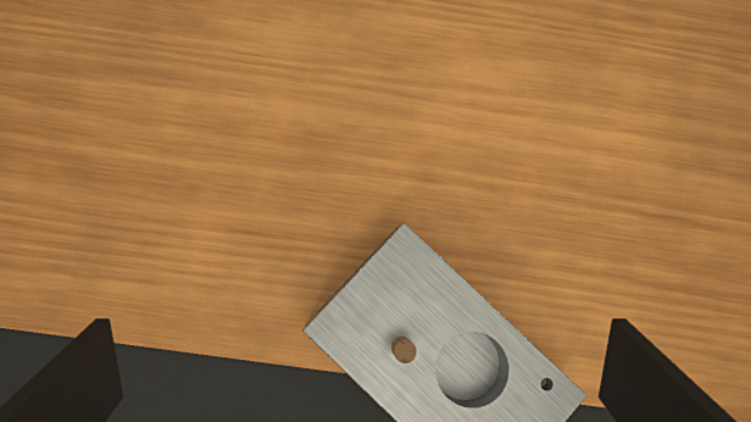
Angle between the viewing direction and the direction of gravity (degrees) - 8 deg
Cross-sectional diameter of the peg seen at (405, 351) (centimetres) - 1.1 cm
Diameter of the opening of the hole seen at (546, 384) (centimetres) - 0.6 cm
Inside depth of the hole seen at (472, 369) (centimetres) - 1.4 cm
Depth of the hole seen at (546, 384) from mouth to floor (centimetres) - 0.8 cm
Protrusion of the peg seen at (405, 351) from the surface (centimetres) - 1.1 cm
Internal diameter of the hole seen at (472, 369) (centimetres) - 3.7 cm
